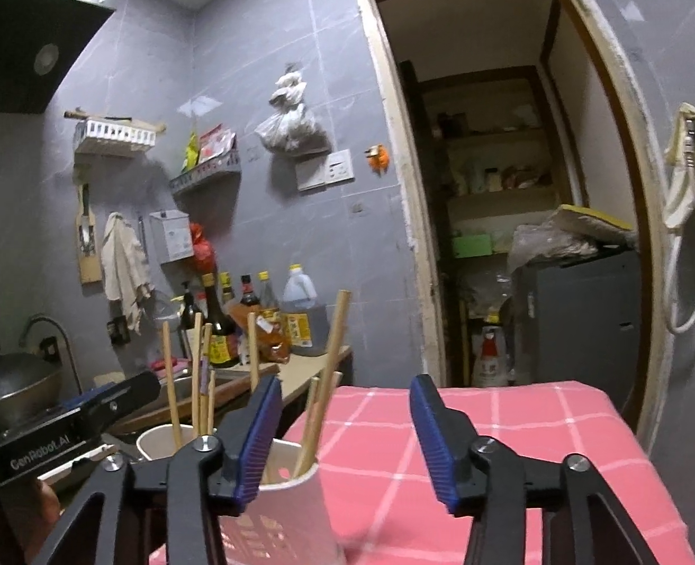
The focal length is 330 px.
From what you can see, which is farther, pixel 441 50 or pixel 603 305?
pixel 441 50

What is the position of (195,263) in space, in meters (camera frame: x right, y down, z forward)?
(-0.514, -0.067, 1.015)

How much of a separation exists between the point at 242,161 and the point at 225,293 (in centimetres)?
44.0

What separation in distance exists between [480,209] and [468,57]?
1.05m

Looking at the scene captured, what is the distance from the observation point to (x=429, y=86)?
1.86m

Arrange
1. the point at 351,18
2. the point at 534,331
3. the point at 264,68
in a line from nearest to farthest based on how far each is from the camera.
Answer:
the point at 351,18 < the point at 264,68 < the point at 534,331

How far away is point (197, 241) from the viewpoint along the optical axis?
3.307 ft

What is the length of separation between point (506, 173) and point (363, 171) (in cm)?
142.5

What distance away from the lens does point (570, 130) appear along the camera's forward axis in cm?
140.8

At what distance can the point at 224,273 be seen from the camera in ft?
3.32

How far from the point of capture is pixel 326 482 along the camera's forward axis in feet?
1.06

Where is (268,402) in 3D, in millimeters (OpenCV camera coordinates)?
(-27, 41, 104)

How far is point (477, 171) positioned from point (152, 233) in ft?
6.04

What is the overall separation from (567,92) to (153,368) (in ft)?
7.38

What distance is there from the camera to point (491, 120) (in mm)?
1790

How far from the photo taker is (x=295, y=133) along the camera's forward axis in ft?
2.65

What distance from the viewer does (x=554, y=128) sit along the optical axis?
154.9 cm

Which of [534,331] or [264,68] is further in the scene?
[534,331]

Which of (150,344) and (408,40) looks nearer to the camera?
(150,344)

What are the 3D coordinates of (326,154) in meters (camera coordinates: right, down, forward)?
(-0.057, -0.359, 0.865)

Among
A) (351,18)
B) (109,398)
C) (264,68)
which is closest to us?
(109,398)

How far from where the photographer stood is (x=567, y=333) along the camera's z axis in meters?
0.98

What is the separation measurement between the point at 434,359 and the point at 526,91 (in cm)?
191.7
